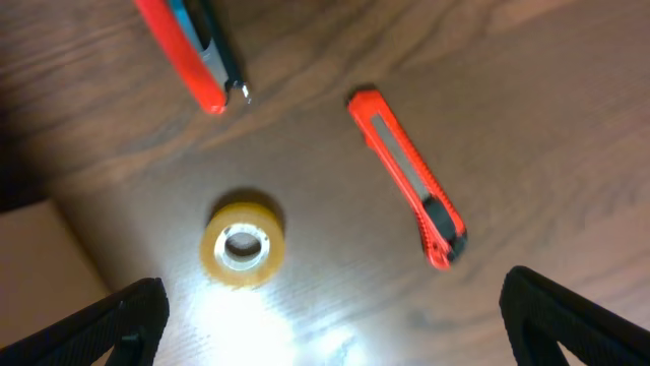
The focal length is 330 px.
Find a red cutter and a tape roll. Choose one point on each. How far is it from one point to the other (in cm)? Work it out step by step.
Red cutter: at (407, 178), depth: about 23.8 cm
Tape roll: at (242, 242), depth: about 23.5 cm
Gap across the image: about 12.7 cm
Depth gap = 23.8 - 23.5 = 0.3 cm
Distance = sqrt(gap across the image^2 + depth gap^2) = sqrt(12.7^2 + 0.3^2) = 12.7 cm
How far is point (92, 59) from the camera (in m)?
0.201
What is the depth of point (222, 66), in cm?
19.8
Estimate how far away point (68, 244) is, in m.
0.211
